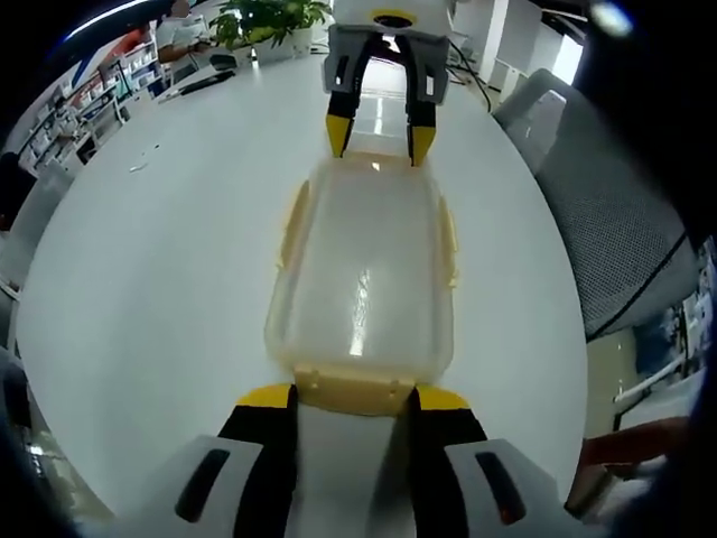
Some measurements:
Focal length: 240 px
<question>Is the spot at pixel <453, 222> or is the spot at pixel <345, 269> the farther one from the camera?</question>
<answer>The spot at pixel <453, 222>.</answer>
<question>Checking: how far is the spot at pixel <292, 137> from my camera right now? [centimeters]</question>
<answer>23 cm.</answer>
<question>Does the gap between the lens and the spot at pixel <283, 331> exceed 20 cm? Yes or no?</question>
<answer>No.</answer>
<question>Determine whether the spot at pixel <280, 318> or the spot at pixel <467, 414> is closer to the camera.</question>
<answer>The spot at pixel <467, 414>.</answer>
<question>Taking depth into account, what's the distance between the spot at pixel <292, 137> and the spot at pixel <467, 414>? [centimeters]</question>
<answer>29 cm.</answer>
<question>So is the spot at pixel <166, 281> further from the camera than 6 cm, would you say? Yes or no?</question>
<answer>Yes.</answer>
